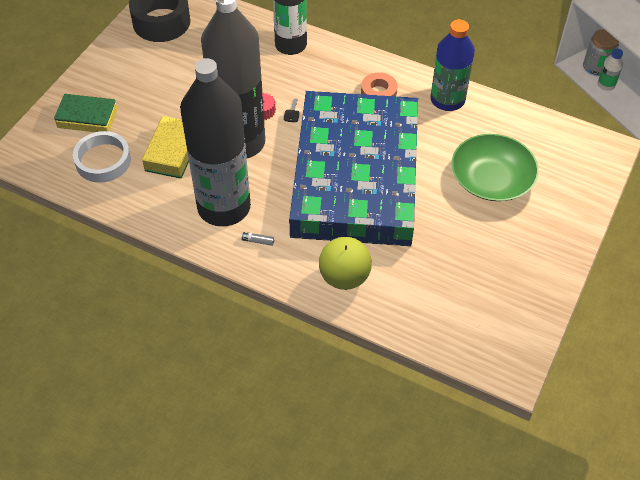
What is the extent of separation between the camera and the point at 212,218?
149.8cm

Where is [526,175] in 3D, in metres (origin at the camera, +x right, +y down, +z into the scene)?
(0.342, -0.107, 1.559)

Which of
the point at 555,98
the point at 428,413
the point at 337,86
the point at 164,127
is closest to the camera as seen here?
the point at 164,127

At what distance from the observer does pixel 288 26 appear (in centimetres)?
168.5

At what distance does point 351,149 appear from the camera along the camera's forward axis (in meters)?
1.542

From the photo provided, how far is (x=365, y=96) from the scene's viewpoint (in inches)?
63.44

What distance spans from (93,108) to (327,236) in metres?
0.481

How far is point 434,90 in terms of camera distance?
5.393 ft

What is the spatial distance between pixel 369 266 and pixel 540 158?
0.397 metres

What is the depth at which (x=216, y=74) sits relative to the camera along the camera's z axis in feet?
4.233

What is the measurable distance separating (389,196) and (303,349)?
2.827ft

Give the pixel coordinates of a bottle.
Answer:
(452, 68)

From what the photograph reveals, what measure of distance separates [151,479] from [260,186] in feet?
2.789

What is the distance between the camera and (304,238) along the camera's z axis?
1.497 m

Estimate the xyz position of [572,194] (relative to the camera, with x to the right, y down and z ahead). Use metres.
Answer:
(0.417, -0.075, 1.553)

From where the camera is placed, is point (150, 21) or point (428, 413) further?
point (428, 413)

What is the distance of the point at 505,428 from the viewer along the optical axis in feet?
7.053

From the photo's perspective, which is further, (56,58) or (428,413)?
(56,58)
